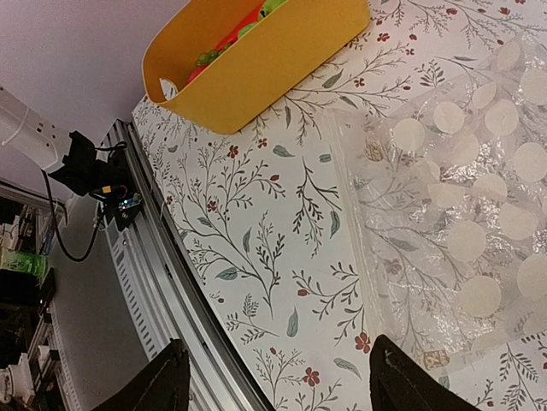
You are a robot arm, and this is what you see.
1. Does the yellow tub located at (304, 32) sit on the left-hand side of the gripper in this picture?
No.
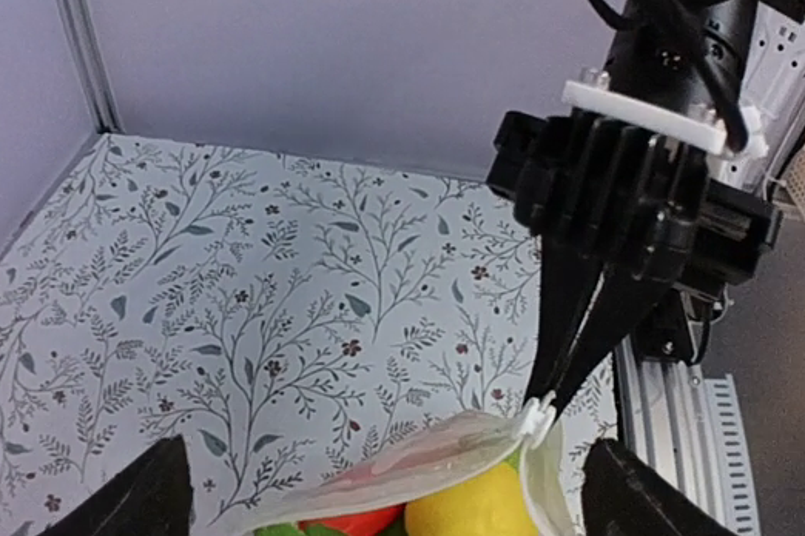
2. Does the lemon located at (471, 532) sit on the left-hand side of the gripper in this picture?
No.
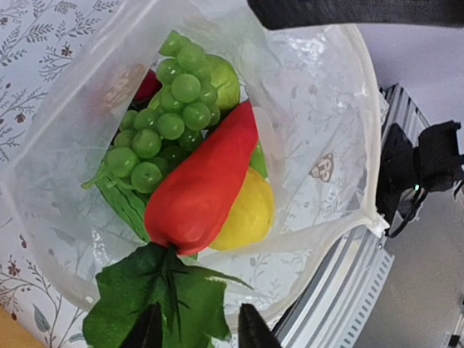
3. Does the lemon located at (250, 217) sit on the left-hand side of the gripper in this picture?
No.
